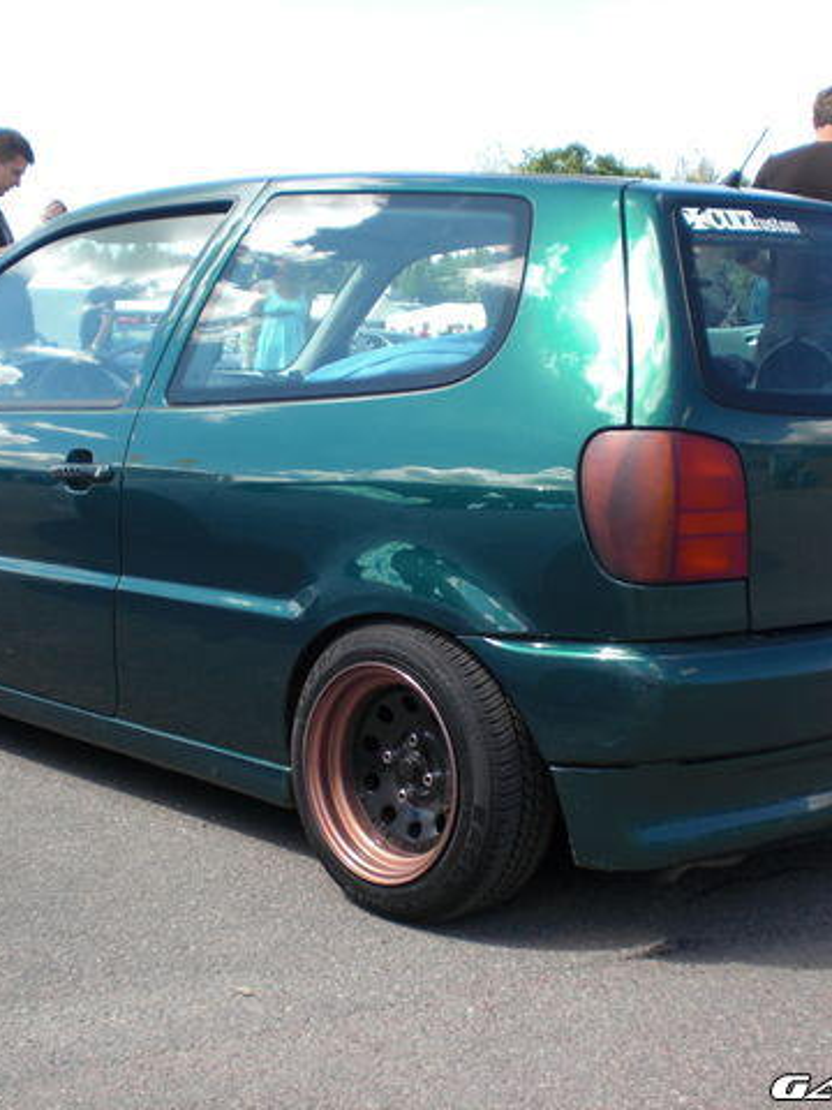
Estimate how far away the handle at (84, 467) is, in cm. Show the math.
Endpoints: (53, 470), (116, 470)
True size ~ 12.5 cm
Size in pixels = 116 - 53 = 63 px
Focal length ~ 1620 px
Depth = focal length * true size / size in pixels = 1620 * 12.5 / 63 = 321.4 cm
